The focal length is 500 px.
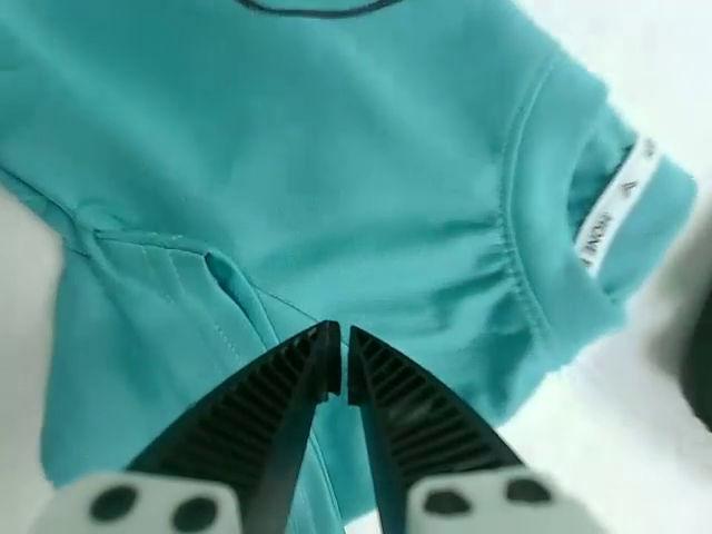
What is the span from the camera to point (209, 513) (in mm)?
71

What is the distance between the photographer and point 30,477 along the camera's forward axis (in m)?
0.167

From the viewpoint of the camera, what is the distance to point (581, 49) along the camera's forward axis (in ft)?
0.549

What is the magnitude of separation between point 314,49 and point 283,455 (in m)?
0.118

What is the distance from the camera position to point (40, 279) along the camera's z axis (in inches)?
6.28

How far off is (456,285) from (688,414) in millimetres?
104

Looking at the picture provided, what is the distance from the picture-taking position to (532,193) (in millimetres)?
159

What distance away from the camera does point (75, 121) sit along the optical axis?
15.2 cm

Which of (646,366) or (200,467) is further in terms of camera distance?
(646,366)

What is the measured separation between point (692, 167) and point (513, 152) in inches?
2.75

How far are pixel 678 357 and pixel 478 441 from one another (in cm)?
13.3

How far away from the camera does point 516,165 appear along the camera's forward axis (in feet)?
0.521

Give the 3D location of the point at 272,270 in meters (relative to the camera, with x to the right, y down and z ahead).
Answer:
(-0.030, 0.001, 0.160)

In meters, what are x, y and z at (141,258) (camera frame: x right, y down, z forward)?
(-0.069, -0.003, 0.156)

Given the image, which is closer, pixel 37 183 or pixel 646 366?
pixel 37 183

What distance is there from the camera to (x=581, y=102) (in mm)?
156

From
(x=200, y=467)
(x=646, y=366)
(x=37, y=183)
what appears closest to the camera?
(x=200, y=467)

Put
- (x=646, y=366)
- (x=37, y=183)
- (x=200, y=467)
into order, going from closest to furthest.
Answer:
(x=200, y=467)
(x=37, y=183)
(x=646, y=366)

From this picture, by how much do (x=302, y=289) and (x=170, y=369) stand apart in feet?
0.158

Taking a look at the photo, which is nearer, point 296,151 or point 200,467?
point 200,467

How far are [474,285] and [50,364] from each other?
0.459 feet

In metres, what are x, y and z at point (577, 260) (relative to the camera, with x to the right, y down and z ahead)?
(0.069, -0.002, 0.164)

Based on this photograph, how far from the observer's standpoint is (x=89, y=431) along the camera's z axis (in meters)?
0.162
